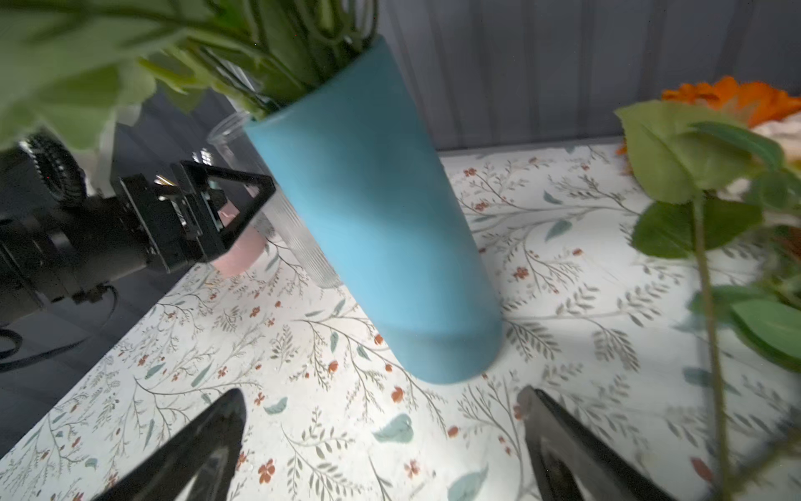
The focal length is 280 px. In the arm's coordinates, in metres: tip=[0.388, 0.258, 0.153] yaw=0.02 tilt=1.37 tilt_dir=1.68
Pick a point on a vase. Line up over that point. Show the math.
Vase: at (346, 148)
Spot straight below the gripper: (467, 498)
Error right in the image ≈ 0.007 m (measured in the arm's xy plane; from this camera angle, the point appears left of the landing spot)
Error up in the image ≈ 0.067 m
Image right, in the arm's axes = (cos(yaw), sin(yaw)) = (cos(0.02), sin(0.02)) = (1.000, 0.020)
Image up, in the arm's axes = (-sin(yaw), cos(yaw)) = (-0.020, 1.000)
Move = error right × image right + error up × image up = 0.007 × (1.000, 0.020) + 0.067 × (-0.020, 1.000) = (0.006, 0.067) m
Goal = tip + move = (0.388, 0.258) + (0.006, 0.067) = (0.394, 0.325) m
Distance to move = √(0.006² + 0.067²) = 0.067 m
Lined up before the move (within 0.02 m)? 0.067 ≥ 0.02, so no
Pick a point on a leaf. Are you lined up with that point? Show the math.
Leaf: at (399, 432)
Spot straight below the gripper: (467, 498)
Error right in the image ≈ -0.044 m
Error up in the image ≈ 0.041 m
Image right, in the arm's axes = (cos(yaw), sin(yaw)) = (cos(0.02), sin(0.02)) = (1.000, 0.020)
Image up, in the arm's axes = (-sin(yaw), cos(yaw)) = (-0.020, 1.000)
Move = error right × image right + error up × image up = -0.044 × (1.000, 0.020) + 0.041 × (-0.020, 1.000) = (-0.045, 0.040) m
Goal = tip + move = (0.388, 0.258) + (-0.045, 0.040) = (0.343, 0.298) m
Distance to move = √((-0.045)² + 0.040²) = 0.060 m
Lined up (within 0.02 m)? 0.060 ≥ 0.02, so no
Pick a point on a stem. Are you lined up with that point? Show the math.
Stem: at (719, 397)
Spot straight below the gripper: (467, 498)
Error right in the image ≈ 0.154 m
Error up in the image ≈ 0.030 m
Image right, in the arm's axes = (cos(yaw), sin(yaw)) = (cos(0.02), sin(0.02)) = (1.000, 0.020)
Image up, in the arm's axes = (-sin(yaw), cos(yaw)) = (-0.020, 1.000)
Move = error right × image right + error up × image up = 0.154 × (1.000, 0.020) + 0.030 × (-0.020, 1.000) = (0.153, 0.033) m
Goal = tip + move = (0.388, 0.258) + (0.153, 0.033) = (0.541, 0.291) m
Distance to move = √(0.153² + 0.033²) = 0.157 m
Lined up (within 0.02 m)? 0.157 ≥ 0.02, so no
